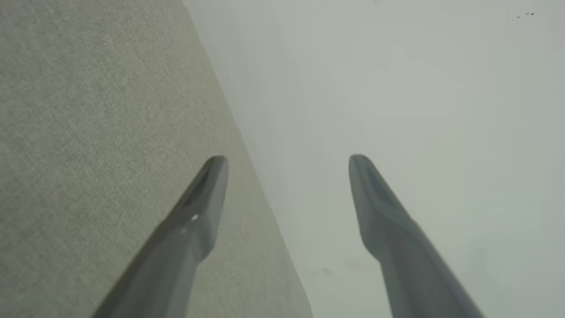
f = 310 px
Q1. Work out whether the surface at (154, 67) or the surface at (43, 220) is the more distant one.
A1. Probably the surface at (154, 67).

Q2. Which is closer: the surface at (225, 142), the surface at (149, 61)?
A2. The surface at (149, 61) is nearer the lens.

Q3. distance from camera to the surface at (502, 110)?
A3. It's 617 mm away.

